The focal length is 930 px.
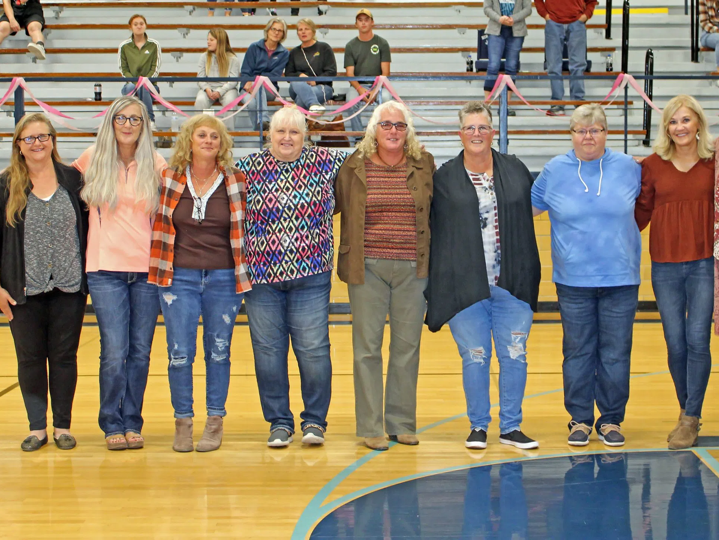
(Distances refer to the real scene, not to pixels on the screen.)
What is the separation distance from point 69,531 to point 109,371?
95 centimetres

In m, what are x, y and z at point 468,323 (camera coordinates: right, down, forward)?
(0.47, 0.23, 3.93)

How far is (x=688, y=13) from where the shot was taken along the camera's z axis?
11.2m

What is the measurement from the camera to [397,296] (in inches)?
154

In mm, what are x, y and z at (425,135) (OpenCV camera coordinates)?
(638, -1291, 8855)

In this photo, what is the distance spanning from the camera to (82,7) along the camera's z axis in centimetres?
1216

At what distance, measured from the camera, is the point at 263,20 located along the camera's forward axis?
1157 cm

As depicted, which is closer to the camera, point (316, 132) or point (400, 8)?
point (316, 132)

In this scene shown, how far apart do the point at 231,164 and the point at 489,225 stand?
3.63ft

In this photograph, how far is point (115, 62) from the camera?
11.0 metres

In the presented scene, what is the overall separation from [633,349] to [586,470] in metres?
2.73

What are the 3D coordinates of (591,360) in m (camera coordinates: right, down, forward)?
(1.01, 0.39, 3.98)

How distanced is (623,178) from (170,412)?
252 cm

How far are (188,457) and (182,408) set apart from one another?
0.74 feet

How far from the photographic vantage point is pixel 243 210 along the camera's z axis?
3.86 metres

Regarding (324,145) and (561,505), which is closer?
(561,505)

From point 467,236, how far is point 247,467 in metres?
1.30

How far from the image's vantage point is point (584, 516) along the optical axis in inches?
124

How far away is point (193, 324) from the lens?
3.96m

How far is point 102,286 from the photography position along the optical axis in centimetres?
390

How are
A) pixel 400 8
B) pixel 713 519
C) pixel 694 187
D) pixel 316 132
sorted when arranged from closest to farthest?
pixel 713 519, pixel 694 187, pixel 316 132, pixel 400 8

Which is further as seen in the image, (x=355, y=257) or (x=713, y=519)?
(x=355, y=257)

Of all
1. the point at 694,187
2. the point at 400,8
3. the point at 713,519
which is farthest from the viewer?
the point at 400,8
